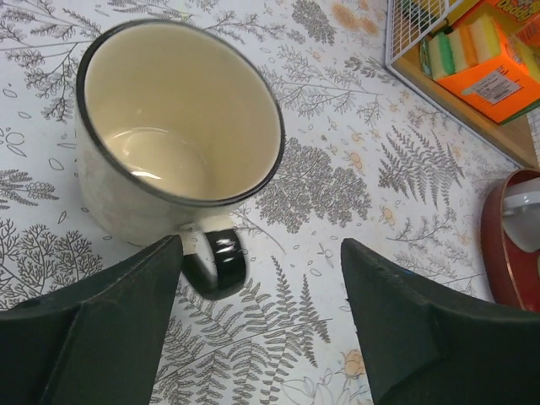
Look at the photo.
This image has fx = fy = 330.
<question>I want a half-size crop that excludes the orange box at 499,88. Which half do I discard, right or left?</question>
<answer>right</answer>
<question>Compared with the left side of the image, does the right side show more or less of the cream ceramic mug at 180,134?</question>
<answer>less</answer>
